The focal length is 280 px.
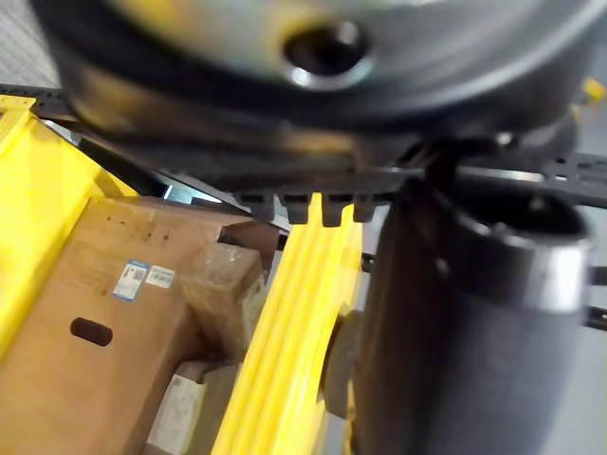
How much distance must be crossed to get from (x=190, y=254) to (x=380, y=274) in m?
0.454

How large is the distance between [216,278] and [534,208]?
0.395 m

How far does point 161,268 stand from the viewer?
1.531ft

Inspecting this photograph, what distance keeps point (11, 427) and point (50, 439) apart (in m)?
0.088

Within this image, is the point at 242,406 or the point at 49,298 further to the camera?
the point at 49,298

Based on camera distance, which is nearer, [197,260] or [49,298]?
[197,260]

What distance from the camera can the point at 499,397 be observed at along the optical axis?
0.195 feet

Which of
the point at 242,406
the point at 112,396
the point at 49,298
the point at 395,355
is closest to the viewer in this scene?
the point at 395,355

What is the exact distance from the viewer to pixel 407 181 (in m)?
0.060

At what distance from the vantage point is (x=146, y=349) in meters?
0.422

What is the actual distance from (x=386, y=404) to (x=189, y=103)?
0.262 ft

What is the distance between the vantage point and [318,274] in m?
0.231

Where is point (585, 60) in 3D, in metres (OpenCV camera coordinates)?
(0.042, -0.029, 0.042)

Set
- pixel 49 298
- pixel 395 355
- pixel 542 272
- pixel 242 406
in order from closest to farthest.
1. pixel 542 272
2. pixel 395 355
3. pixel 242 406
4. pixel 49 298

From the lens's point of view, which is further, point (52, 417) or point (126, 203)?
point (126, 203)

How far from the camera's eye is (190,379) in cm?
42.2

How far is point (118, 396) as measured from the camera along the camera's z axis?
404mm

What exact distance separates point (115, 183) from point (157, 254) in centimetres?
23.5

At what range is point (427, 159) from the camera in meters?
0.053

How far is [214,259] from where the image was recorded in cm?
42.6

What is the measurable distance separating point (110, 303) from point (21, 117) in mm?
318

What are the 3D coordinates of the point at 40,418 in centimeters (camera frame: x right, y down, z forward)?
(-42.0, 25.9, 42.4)

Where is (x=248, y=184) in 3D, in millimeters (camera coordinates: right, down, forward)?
(-16, -15, 66)
